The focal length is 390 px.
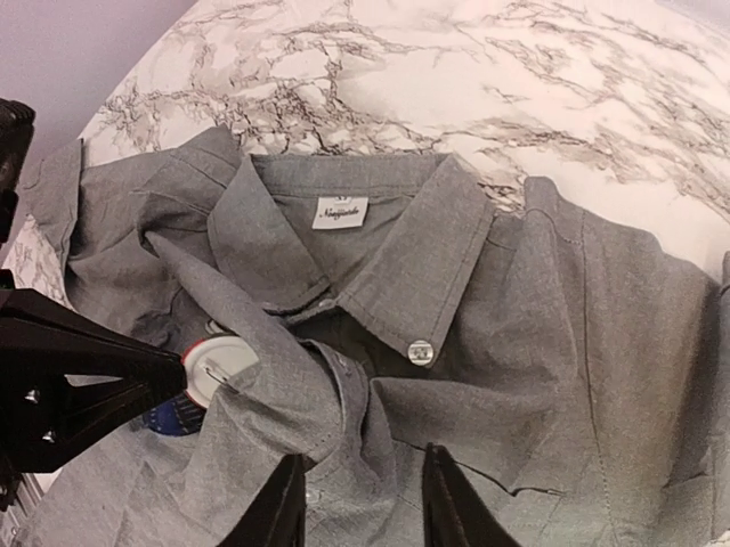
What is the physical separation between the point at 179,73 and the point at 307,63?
0.162m

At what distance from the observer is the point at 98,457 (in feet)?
0.756

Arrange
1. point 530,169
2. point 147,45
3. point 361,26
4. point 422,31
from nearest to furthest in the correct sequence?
point 530,169 < point 422,31 < point 361,26 < point 147,45

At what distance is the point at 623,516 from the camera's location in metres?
0.143

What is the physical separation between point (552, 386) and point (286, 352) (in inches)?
4.33

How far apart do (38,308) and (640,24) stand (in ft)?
1.499

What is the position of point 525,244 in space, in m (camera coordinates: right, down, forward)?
(0.081, -0.013, 0.177)

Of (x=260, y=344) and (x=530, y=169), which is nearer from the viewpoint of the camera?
(x=260, y=344)

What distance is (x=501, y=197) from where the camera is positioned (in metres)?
0.222

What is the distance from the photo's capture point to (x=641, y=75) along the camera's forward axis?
0.221 meters

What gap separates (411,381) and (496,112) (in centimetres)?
18.8

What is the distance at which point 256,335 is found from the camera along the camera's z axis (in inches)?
5.78

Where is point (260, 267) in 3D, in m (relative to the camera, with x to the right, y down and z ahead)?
(-0.056, -0.002, 0.226)

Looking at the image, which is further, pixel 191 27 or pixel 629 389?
pixel 191 27

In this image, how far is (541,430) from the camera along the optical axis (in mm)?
154

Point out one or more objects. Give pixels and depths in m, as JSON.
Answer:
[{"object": "collar", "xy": [376, 268], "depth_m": 0.188}, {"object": "brooch", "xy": [219, 367], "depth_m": 0.150}]

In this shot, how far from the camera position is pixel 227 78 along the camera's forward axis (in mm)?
329

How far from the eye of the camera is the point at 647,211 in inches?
7.62
